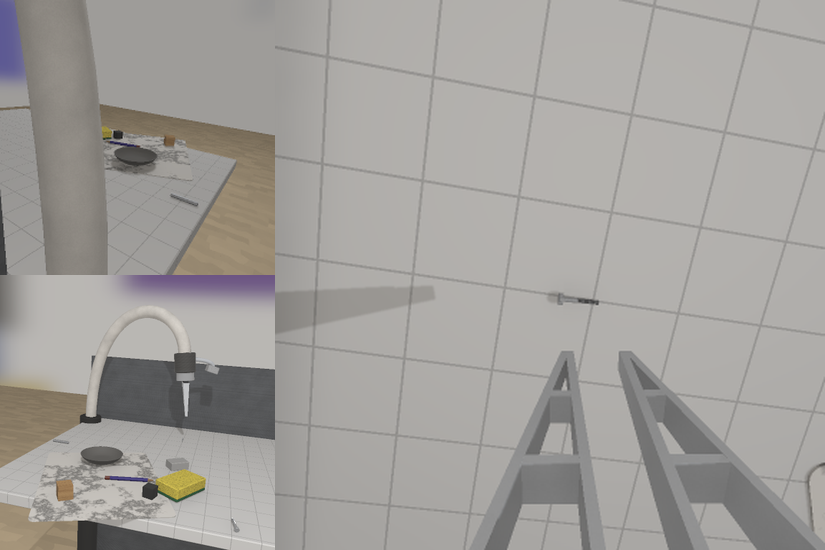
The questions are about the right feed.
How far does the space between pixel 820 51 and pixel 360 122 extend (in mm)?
248

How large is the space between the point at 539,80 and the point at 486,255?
0.098 m

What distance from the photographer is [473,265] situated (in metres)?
0.251

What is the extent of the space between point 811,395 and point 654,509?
0.129 m

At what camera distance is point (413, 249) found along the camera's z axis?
0.246m

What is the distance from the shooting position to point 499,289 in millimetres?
255

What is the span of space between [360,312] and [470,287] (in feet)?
0.218

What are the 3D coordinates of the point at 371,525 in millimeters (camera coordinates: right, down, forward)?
(-120, 167, 289)

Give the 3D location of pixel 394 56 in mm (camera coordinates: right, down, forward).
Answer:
(-80, -112, 221)

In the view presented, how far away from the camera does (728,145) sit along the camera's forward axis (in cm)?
24.4

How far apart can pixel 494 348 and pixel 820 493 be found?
249 millimetres

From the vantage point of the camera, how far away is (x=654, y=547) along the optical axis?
31.0 centimetres

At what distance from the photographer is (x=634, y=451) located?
0.289 metres

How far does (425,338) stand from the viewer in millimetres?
259

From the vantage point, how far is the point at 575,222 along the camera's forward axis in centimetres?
24.9

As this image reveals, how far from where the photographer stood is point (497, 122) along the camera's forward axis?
0.232m

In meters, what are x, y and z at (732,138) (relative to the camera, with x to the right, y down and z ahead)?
(0.101, -0.076, 0.244)
